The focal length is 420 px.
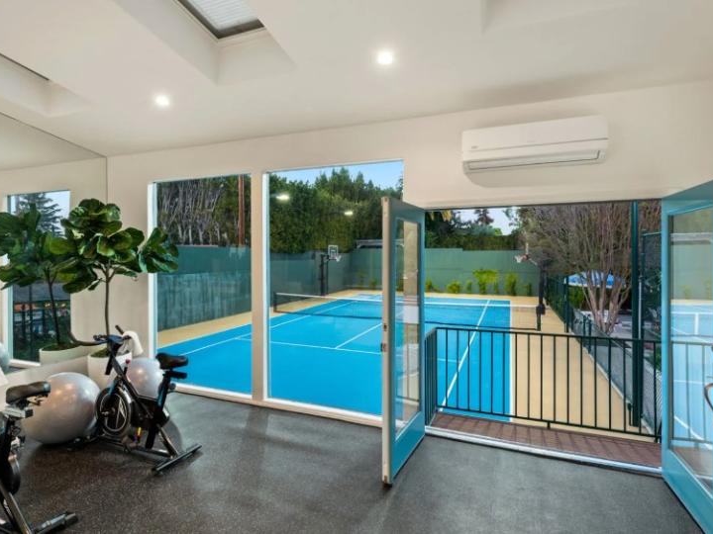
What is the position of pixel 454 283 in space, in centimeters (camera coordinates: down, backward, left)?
(29, -749, -167)

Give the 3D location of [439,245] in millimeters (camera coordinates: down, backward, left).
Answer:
(-327, -6565, -1244)

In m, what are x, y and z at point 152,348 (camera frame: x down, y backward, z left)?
(0.99, -4.83, 2.48)

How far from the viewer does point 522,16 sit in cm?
240

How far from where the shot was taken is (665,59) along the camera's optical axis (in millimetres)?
2782

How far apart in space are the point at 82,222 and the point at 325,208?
2412 millimetres

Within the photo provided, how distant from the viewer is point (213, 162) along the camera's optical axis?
441cm

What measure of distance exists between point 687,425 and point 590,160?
1.87 metres

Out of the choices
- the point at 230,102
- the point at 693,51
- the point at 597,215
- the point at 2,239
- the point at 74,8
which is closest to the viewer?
the point at 74,8

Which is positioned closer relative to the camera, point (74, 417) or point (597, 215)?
point (74, 417)

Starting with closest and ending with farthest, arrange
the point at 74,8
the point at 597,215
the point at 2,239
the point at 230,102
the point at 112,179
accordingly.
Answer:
1. the point at 74,8
2. the point at 230,102
3. the point at 2,239
4. the point at 112,179
5. the point at 597,215

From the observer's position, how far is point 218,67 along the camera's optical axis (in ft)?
10.2

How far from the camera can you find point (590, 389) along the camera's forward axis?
5.80 meters

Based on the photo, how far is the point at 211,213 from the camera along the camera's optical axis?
4.63 meters

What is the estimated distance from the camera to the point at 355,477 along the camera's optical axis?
291cm

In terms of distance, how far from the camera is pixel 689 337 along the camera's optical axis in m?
2.86

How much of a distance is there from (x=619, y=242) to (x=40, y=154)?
7.17 metres

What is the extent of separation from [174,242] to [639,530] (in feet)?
15.5

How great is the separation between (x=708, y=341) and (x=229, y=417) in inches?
144

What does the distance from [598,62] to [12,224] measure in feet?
17.7

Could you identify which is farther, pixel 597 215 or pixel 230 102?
pixel 597 215

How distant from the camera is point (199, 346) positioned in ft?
16.0

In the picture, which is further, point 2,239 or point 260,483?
point 2,239
